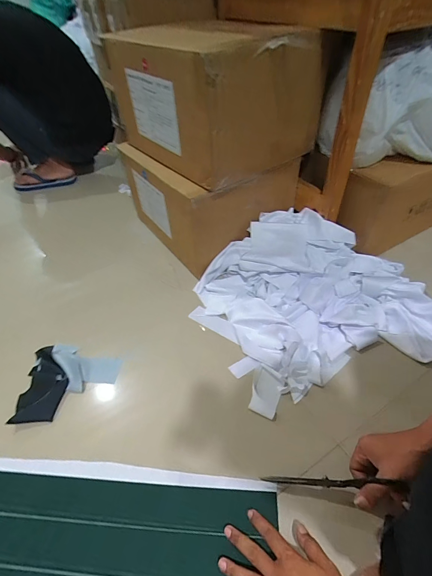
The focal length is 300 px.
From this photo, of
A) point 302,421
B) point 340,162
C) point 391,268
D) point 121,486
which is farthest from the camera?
point 391,268

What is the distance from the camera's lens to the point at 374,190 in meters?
0.711

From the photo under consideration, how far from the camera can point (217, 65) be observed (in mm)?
494

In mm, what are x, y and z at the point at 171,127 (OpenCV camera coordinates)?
(-97, -354, 662)

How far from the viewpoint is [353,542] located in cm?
45.2

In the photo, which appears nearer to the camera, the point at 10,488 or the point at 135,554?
the point at 135,554

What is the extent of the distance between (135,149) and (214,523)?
34.51 inches

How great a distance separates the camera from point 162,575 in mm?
440

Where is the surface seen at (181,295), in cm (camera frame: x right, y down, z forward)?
(-9.4, 2.2, 83.1)

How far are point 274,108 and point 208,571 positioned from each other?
2.773ft

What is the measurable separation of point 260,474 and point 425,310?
526mm

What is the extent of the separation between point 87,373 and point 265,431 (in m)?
0.395

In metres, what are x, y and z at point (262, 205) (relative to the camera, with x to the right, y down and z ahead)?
(0.130, -0.231, 0.850)

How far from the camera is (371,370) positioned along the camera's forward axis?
2.105 feet

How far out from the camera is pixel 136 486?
0.517 m

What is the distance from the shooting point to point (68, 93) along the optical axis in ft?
3.780

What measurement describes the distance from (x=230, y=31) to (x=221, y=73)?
0.099 m

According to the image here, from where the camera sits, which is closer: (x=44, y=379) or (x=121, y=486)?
(x=121, y=486)

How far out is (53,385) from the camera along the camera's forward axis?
0.626 m

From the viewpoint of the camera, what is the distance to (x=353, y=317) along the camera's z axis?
68.9 cm

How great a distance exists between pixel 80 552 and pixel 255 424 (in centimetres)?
33.9

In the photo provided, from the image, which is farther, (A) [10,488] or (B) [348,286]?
(B) [348,286]

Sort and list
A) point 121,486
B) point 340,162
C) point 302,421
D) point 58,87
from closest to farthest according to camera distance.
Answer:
point 121,486 → point 302,421 → point 340,162 → point 58,87
